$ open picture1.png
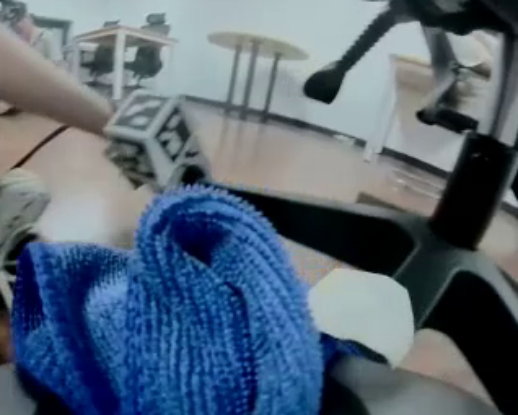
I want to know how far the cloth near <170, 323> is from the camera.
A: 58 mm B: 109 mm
A
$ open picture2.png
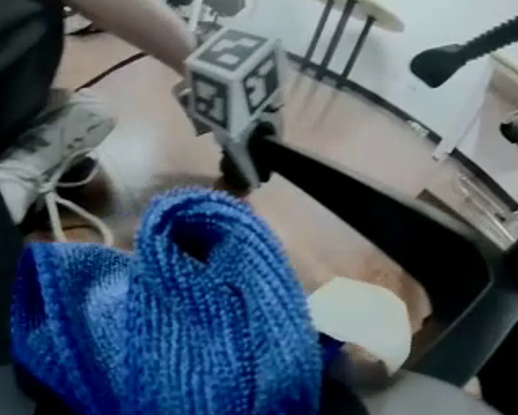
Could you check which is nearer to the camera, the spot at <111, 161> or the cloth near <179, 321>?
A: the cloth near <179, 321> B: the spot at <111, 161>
A
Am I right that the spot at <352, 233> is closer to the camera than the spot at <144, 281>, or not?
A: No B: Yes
A
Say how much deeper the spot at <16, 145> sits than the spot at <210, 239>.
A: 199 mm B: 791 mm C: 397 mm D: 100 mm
D
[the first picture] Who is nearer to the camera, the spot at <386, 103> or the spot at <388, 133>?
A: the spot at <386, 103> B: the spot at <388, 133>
A
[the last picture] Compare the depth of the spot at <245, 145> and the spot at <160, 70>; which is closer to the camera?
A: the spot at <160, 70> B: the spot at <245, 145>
B
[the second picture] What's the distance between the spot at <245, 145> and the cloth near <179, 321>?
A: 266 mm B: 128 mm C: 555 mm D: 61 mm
A
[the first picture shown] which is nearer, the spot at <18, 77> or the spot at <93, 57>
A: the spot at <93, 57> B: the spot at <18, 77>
B
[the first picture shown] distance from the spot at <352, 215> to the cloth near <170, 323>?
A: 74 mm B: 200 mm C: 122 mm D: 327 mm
B
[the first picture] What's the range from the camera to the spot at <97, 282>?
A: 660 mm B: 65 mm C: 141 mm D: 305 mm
B
